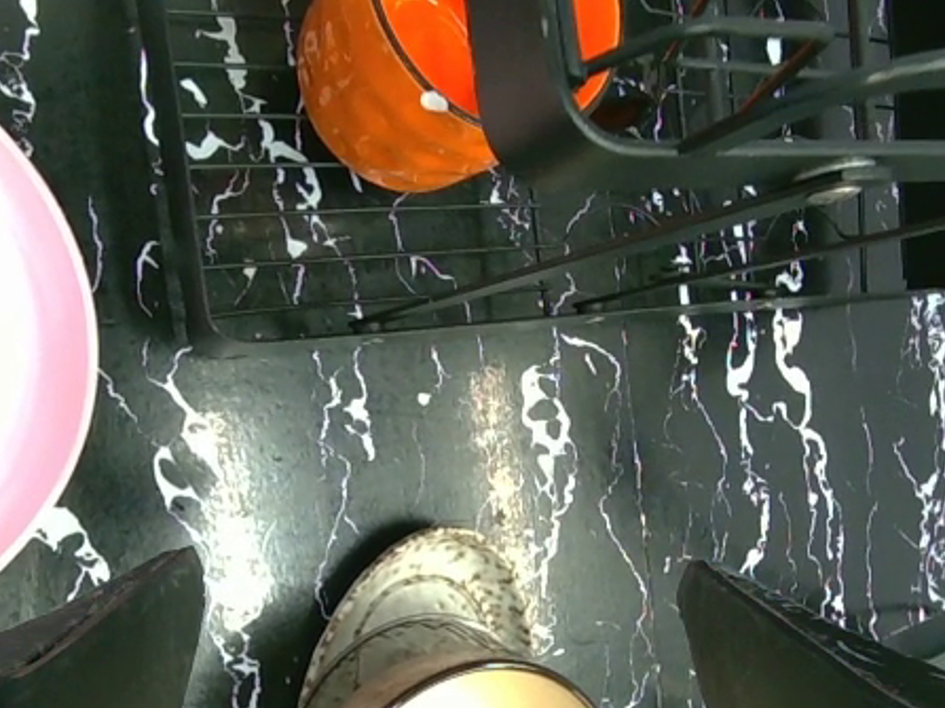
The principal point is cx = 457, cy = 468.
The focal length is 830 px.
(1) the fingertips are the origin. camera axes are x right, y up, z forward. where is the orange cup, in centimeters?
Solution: (-1.9, 14.1, 9.4)
